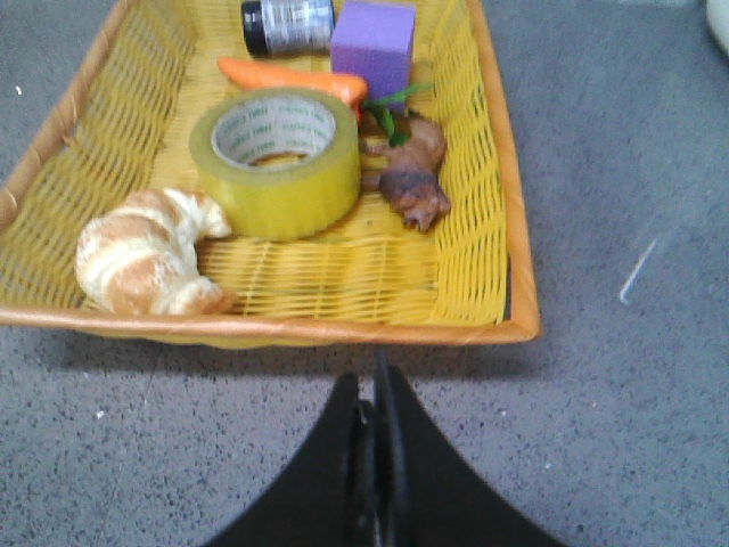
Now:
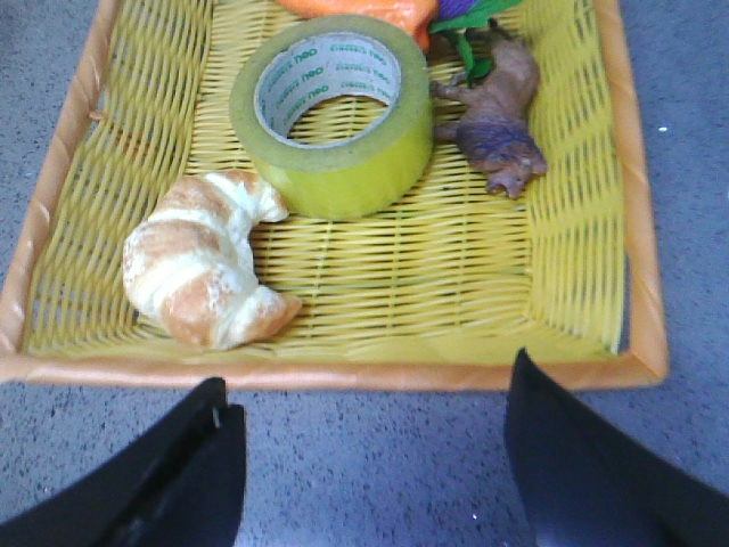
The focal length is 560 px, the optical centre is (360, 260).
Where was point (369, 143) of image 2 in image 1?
[307, 167]
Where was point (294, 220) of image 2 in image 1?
[236, 239]
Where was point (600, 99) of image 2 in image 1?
[490, 154]
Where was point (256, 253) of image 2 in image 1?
[199, 262]
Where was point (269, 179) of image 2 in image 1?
[217, 199]
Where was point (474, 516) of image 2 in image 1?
hidden
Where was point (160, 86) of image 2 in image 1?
[127, 131]
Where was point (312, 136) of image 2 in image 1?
hidden
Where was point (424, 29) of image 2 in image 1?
[356, 105]
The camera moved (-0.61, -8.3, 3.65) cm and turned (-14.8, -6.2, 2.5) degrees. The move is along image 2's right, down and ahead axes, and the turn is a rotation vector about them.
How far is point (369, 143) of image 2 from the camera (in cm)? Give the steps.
Same point in image 1: (307, 167)
Lens distortion: small
Corrected for the turn = (307, 167) rotated by (14.8, 6.2, -2.5) degrees = (359, 10)
Disparity in y = 10 - 143 = -133 px
Pixels from centre = 10 - 260 = -250 px
Depth = (focal length * move down - pixels from centre * move ahead) / disparity = (560 * (-8.3) - (-250) * 3.65) / (-133) = (-4648 - (-912.5)) / (-133) = -3735.5 / (-133) = 28.1 cm
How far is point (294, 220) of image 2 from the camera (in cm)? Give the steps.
Same point in image 1: (236, 239)
Lens distortion: small
Corrected for the turn = (236, 239) rotated by (14.8, 6.2, -2.5) degrees = (291, 95)
Disparity in y = 95 - 220 = -125 px
Pixels from centre = 95 - 260 = -165 px
Depth = (focal length * move down - pixels from centre * move ahead) / disparity = (560 * (-8.3) - (-165) * 3.65) / (-125) = (-4648 - (-602.25)) / (-125) = -4045.75 / (-125) = 32.4 cm
